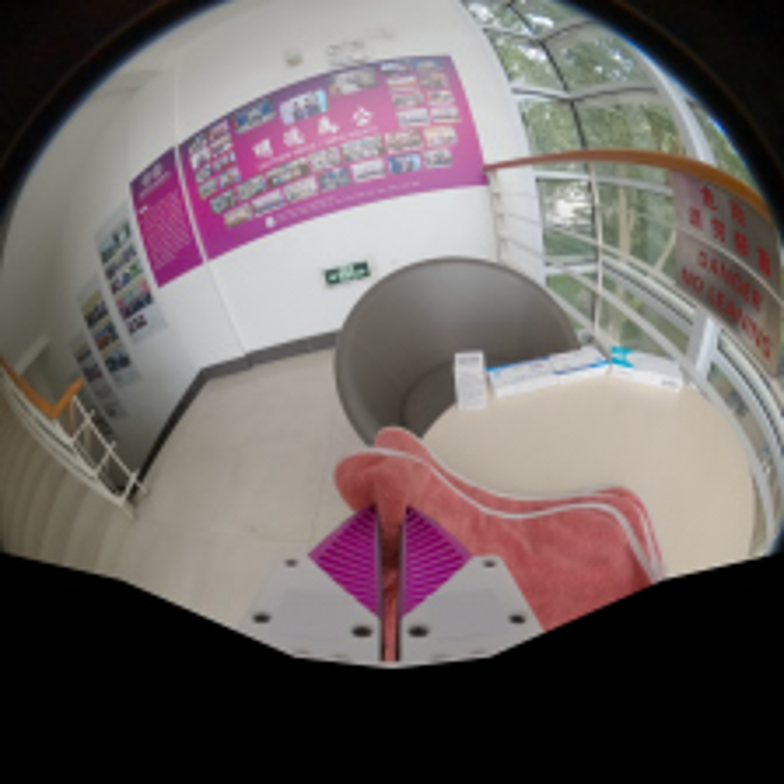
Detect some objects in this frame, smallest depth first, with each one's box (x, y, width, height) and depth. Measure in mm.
- white box: [455, 354, 31, 56]; 424 mm
- white box: [550, 346, 59, 39]; 442 mm
- white box: [486, 357, 74, 42]; 461 mm
- gray tub chair: [336, 259, 245, 185]; 1018 mm
- green exit sign: [322, 262, 49, 25]; 2158 mm

